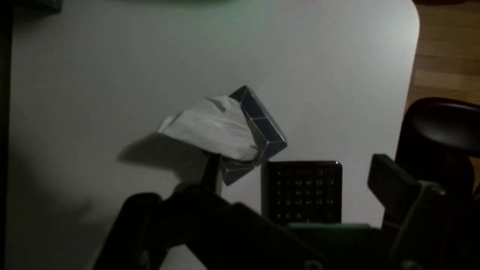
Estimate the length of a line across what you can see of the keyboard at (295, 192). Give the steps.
True size ~ 13.8 cm
Edge pixels: (267, 193), (341, 192)
Size in pixels = sqrt((341 - 267)**2 + (193 - 192)**2) = 74 px
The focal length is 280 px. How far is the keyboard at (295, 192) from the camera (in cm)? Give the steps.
Depth = focal length * true size / size in pixels = 280 * 13.8 / 74 = 52.2 cm
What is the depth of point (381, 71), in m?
0.497
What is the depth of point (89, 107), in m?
0.576
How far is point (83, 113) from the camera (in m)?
0.580
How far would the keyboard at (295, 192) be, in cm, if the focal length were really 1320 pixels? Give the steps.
Depth = focal length * true size / size in pixels = 1320 * 13.8 / 74 = 246.2 cm
